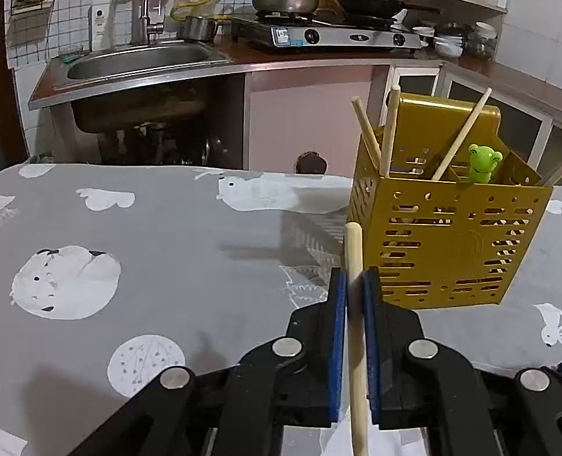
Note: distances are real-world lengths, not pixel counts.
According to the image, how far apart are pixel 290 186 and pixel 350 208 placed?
0.131 meters

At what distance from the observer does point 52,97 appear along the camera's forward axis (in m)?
0.704

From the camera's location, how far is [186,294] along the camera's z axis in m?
0.298

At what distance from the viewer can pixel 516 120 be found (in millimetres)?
1114

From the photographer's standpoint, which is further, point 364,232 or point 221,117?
point 221,117

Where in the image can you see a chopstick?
(358,362)

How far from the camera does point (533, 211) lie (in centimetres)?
23.3

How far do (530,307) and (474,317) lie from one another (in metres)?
0.068

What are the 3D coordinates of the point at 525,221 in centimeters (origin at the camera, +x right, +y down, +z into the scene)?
(19.3, -0.1, 24.1)

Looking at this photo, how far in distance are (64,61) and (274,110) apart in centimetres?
76.9

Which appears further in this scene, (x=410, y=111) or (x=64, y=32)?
(x=64, y=32)

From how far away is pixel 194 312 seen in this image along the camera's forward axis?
284 mm

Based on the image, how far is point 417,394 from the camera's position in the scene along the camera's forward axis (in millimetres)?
69

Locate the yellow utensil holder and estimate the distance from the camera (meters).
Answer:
[444,247], 0.253 meters

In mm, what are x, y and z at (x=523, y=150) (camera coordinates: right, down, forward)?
(921, -285, 1132)

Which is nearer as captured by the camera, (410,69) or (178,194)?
(178,194)

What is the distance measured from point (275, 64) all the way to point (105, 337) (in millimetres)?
898

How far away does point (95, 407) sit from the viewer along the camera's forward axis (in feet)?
0.681

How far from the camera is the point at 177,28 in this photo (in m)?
1.215
